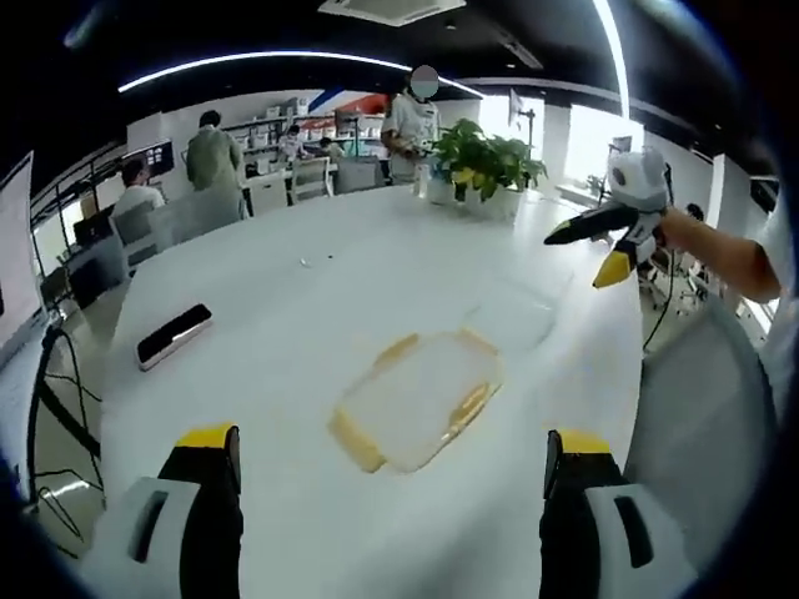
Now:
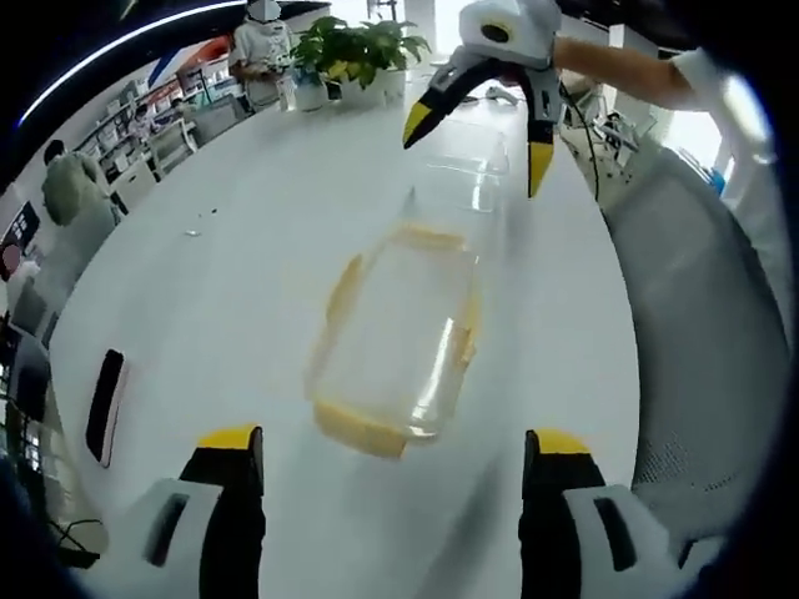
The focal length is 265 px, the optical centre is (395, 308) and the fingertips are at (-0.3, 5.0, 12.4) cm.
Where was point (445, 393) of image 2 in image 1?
[429, 446]
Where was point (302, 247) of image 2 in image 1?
[382, 313]
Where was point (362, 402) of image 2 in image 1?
[368, 425]
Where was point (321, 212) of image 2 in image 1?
[408, 294]
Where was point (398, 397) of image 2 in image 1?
[395, 434]
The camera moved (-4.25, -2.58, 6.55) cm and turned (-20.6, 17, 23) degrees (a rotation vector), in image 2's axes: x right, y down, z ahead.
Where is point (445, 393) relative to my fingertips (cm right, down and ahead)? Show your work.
Match in image 1: (429, 446)
Lens distortion: too large to triangulate
Depth by eye ≈ 17.5 cm
Right of the camera ≈ 3.5 cm
Down from the camera ≈ 5.9 cm
From the fingertips = (right, down, depth) - fingertips = (3.5, 5.9, 17.5) - (-0.3, 5.0, 12.4) = (3.8, 0.9, 5.1) cm
Between the fingers? no
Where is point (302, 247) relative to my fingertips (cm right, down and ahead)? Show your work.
Match in image 1: (382, 313)
Lens distortion: too large to triangulate
Depth by eye ≈ 26.4 cm
Right of the camera ≈ -9.8 cm
Down from the camera ≈ -6.5 cm
From the fingertips = (right, down, depth) - fingertips = (-9.8, -6.5, 26.4) - (-0.3, 5.0, 12.4) = (-9.5, -11.5, 14.0) cm
Between the fingers? no
